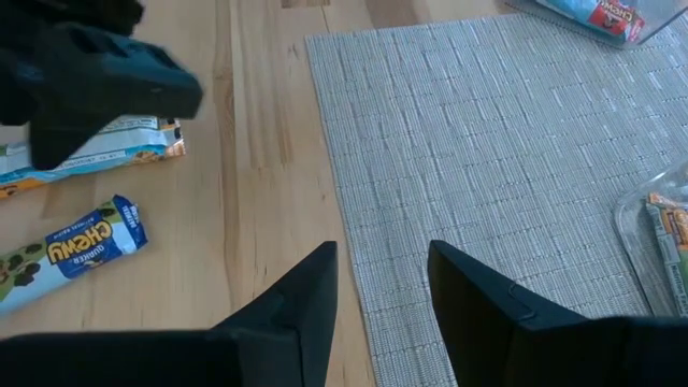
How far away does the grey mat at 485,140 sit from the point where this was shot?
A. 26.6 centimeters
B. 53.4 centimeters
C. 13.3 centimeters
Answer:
A
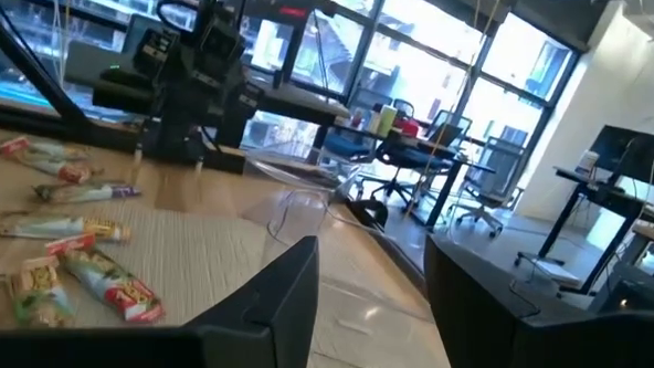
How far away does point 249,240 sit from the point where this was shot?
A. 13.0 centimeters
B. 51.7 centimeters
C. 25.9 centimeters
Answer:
B
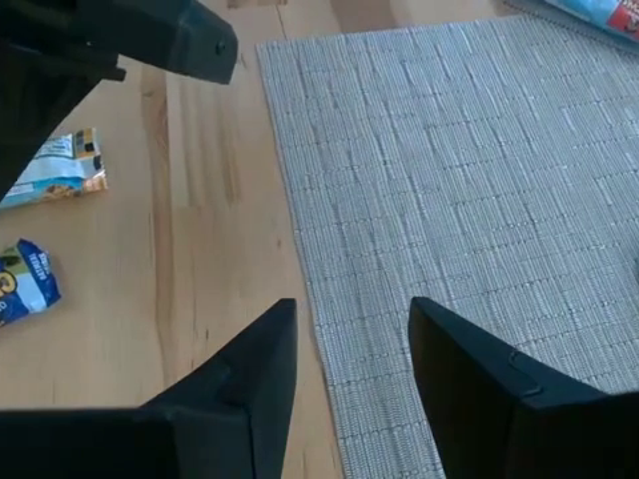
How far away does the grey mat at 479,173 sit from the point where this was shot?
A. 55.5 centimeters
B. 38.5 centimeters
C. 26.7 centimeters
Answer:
C
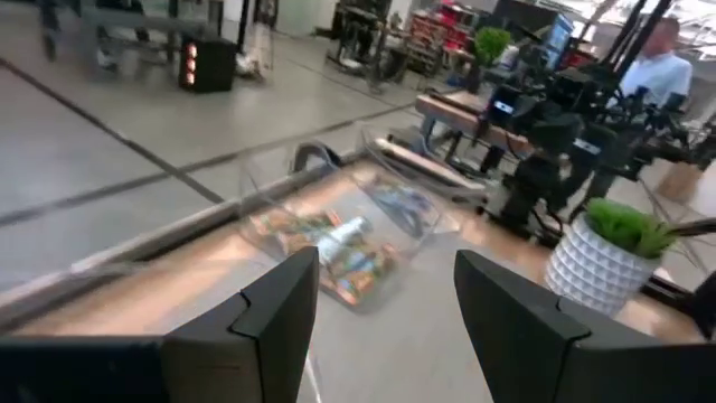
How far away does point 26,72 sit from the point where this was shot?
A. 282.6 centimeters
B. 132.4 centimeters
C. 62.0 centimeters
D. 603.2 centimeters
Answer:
A
